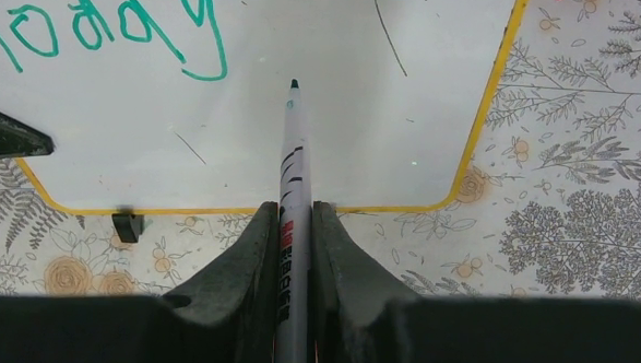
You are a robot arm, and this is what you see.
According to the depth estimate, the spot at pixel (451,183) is 34 cm from the camera.
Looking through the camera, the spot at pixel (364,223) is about 38 cm away.
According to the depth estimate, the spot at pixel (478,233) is 38 cm from the camera.
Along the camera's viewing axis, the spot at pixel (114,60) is 24 cm out.
